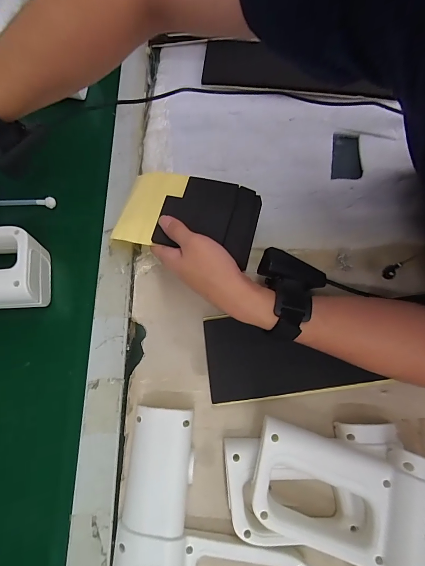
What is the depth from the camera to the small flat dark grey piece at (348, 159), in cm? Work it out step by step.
Opposite edges: (346, 134), (346, 179)
Real size across the view ~ 6.5 cm
Size in pixels = 179 - 134 = 45 px
Focal length ~ 310 px
Distance = focal length * real size / size in pixels = 310 * 6.5 / 45 = 44.8 cm
